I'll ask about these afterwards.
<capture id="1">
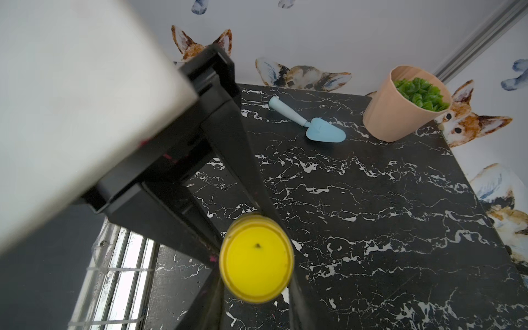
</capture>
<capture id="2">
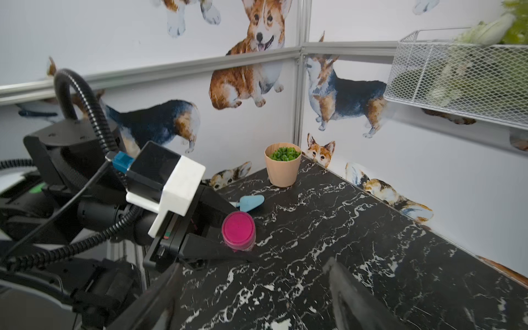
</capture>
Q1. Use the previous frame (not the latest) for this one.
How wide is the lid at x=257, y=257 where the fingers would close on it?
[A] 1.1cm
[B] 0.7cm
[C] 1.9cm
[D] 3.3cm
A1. [D]

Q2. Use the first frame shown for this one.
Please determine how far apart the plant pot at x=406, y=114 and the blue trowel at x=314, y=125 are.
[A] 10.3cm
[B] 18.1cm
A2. [B]

